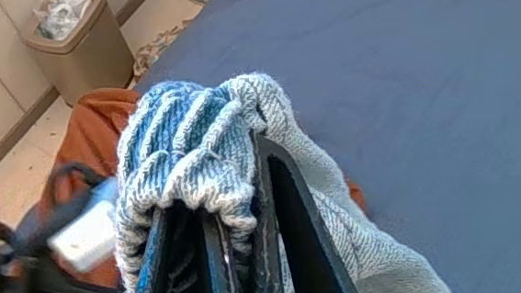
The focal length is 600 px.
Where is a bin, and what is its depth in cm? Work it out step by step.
Position in the image: (86, 61)
Edge pixels: (41, 67), (120, 30)
Size in the image = sqrt((120 - 41)**2 + (67 - 30)**2) = 87 px
Physical size ~ 25.6 cm
Distance = focal length * physical size / size in the image = 600 * 25.6 / 87 = 176.6 cm
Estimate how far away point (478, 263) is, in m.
0.694
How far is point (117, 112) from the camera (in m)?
0.892
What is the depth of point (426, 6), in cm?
94.5
